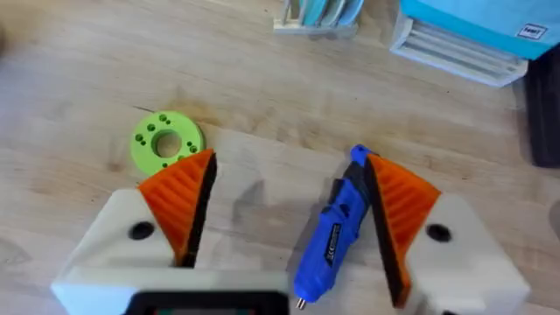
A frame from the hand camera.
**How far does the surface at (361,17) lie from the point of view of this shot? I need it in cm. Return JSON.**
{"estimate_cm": 50.3}

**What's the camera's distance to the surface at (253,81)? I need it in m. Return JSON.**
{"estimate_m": 0.460}

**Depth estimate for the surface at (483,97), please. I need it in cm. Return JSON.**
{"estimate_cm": 49.6}

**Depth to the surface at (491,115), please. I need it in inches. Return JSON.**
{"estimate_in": 19.3}

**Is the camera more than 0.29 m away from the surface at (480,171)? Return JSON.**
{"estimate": true}

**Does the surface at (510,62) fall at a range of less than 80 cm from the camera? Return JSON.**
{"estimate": true}

